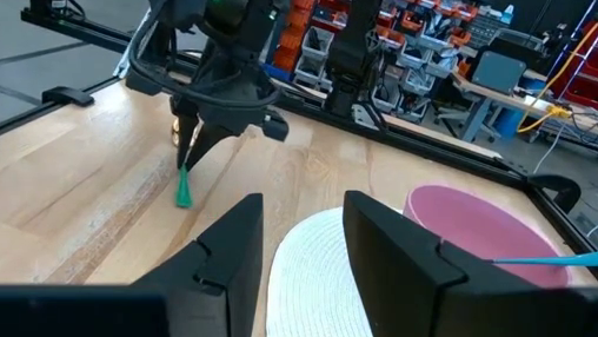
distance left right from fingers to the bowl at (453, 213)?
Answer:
Roughly 201 mm to the right for the bowl at (453, 213).
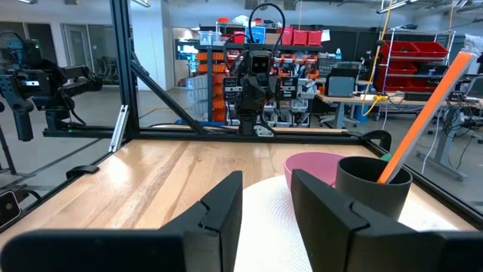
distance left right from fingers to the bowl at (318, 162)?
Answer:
Roughly 140 mm to the right for the bowl at (318, 162).
